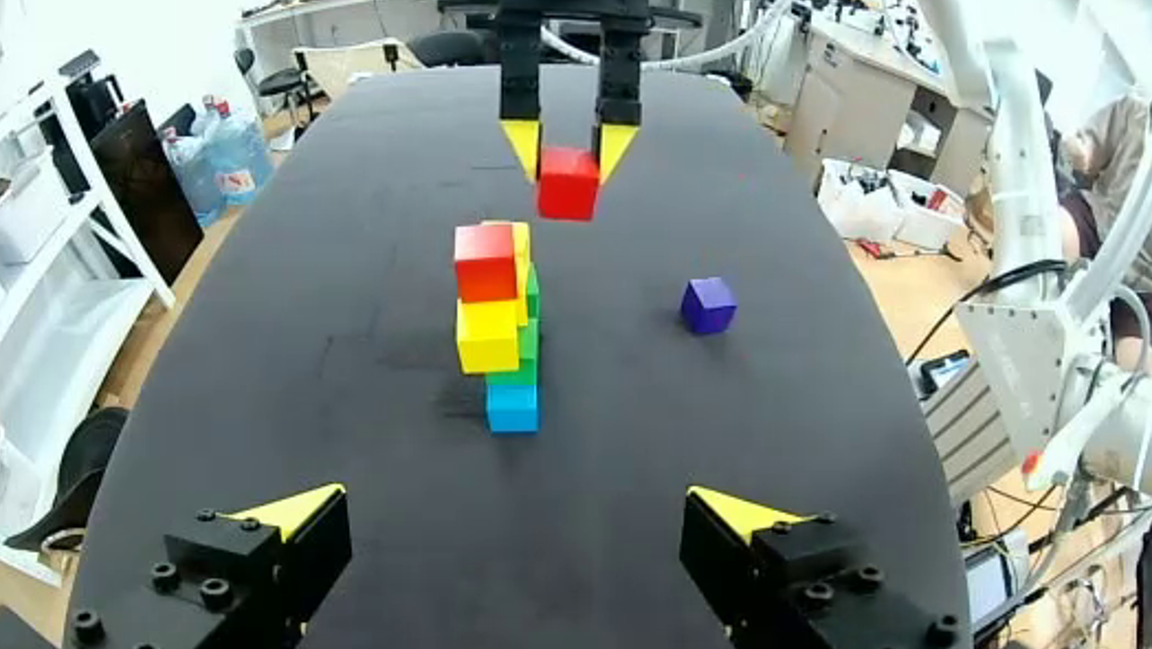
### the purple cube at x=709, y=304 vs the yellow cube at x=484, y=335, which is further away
Looks like the purple cube.

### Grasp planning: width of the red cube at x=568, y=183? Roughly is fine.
It measures about 3 cm.

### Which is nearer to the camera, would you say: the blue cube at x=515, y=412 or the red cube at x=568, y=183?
The red cube is in front.

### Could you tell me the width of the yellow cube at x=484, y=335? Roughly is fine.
I'd estimate 3 cm.

